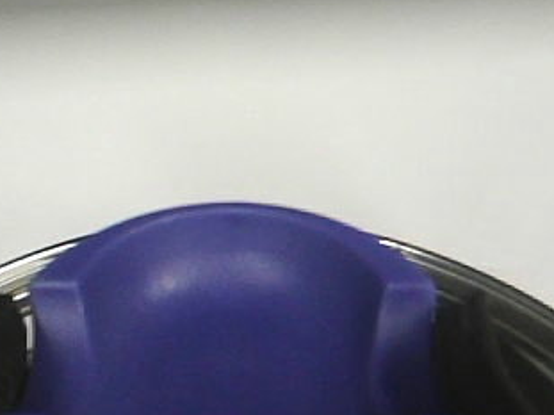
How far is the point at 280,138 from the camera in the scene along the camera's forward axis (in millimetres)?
424

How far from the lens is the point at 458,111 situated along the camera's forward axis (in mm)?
448

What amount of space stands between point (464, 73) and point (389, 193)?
7.1 centimetres

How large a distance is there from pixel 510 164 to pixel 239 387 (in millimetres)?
371

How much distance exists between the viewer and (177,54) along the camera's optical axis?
1.284ft

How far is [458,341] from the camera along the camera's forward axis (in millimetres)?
108

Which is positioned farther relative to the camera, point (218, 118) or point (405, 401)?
point (218, 118)

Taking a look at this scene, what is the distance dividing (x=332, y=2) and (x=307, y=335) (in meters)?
0.297

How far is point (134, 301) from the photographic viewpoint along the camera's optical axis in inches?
5.01

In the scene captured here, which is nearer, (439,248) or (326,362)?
(326,362)

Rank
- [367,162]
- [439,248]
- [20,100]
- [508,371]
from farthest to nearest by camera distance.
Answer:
[439,248], [367,162], [20,100], [508,371]

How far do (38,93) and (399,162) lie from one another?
0.184m

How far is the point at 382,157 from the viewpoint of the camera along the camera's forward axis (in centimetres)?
44.6

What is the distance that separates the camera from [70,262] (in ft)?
0.408

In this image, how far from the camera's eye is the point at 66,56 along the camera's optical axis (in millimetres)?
377

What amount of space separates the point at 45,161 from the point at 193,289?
0.280 m

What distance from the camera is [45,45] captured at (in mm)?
372

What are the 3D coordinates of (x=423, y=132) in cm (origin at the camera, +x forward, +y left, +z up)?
(44.7, -7.4, 3.8)

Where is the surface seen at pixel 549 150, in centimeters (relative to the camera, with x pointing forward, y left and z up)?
(47.4, -14.4, 3.1)

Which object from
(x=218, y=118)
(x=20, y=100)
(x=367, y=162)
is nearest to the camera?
(x=20, y=100)

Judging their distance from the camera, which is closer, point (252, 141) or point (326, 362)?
point (326, 362)

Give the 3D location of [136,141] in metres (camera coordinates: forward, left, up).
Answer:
(0.403, 0.065, 0.030)
